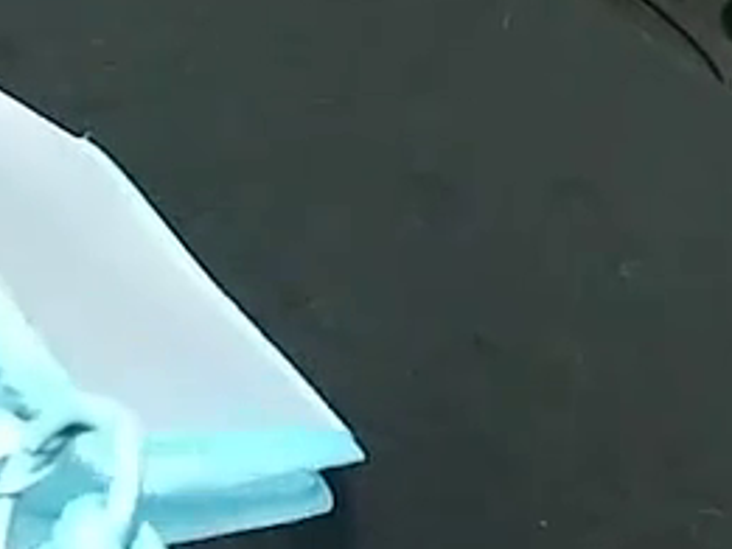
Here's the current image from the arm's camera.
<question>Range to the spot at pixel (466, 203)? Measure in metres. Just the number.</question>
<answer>0.393</answer>
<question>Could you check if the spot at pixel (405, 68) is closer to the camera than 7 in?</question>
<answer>No</answer>
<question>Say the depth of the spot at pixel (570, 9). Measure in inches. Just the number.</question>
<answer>17.8</answer>
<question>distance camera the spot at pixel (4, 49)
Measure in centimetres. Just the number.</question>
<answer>37.6</answer>
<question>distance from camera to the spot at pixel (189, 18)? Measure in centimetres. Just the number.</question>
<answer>40.3</answer>
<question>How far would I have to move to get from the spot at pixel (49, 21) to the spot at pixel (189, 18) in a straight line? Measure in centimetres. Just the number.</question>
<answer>4.3</answer>
